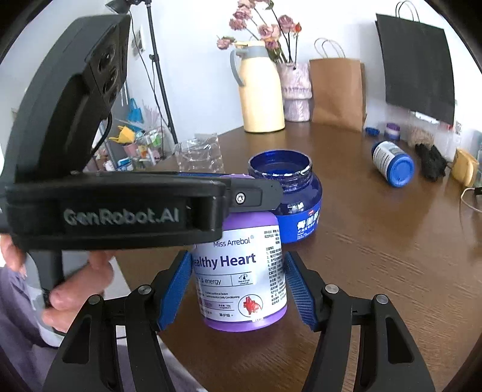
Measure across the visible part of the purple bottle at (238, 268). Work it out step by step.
True size ≈ 5.2 cm
Endpoints: (194, 275), (282, 263)
Size in the image = √((282 − 194)² + (275 − 263)²) = 89 px
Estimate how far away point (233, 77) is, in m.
0.818
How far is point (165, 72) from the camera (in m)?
1.139
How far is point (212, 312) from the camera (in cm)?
9.0
